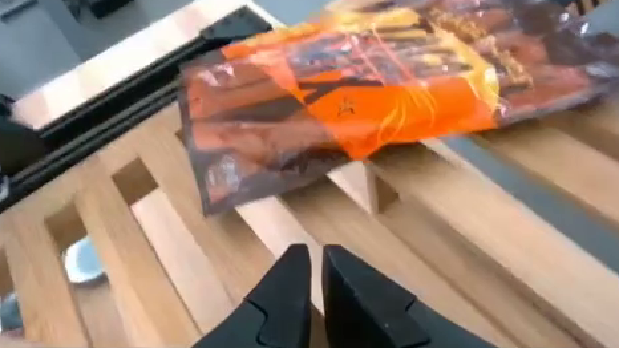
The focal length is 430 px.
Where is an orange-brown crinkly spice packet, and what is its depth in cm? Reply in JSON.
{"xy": [411, 72], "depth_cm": 12.4}
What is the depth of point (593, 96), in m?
0.115
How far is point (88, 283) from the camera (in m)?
0.335
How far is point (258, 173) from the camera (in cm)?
11.8
